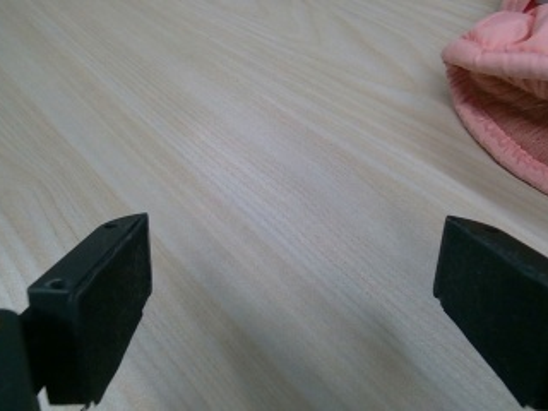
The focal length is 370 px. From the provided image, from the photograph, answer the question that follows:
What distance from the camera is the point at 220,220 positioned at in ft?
0.477

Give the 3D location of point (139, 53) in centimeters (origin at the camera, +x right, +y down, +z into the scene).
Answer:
(-7.3, -8.2, 19.7)

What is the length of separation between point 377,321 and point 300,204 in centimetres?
5.1

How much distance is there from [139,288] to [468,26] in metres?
0.207

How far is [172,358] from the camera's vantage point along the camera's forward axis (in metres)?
0.120

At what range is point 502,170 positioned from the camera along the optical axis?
0.152m

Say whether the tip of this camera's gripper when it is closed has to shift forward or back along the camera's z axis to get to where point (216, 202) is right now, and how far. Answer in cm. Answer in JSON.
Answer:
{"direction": "forward", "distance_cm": 3.7}

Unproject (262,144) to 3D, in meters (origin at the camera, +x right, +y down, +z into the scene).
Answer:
(-0.005, -0.027, 0.163)

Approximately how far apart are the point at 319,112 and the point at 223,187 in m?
0.058

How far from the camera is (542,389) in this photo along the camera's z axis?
0.210 ft

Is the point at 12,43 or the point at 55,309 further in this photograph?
the point at 12,43

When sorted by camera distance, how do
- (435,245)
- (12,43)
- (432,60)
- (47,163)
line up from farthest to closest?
(12,43) → (432,60) → (47,163) → (435,245)

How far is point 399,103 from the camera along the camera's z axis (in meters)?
0.173

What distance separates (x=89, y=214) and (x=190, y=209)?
0.042 meters

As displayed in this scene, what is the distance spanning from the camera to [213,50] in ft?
0.644

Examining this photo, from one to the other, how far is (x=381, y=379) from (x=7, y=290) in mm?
135

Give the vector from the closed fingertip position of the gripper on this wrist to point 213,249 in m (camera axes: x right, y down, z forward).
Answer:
(-0.026, 0.010, 0.027)

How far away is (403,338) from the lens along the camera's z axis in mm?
122

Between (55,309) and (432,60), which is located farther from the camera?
(432,60)

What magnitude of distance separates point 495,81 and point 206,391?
0.155m

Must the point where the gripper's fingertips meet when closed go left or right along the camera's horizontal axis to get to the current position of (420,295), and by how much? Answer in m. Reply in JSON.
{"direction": "right", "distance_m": 0.046}

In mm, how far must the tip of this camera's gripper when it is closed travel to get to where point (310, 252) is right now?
29

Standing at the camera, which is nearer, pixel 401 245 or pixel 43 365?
pixel 43 365

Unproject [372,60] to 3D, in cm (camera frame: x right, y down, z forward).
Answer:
(4.9, -7.2, 18.7)

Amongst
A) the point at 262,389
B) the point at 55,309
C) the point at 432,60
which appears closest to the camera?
the point at 55,309

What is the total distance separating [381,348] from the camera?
120 millimetres

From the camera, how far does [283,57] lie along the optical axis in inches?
7.52
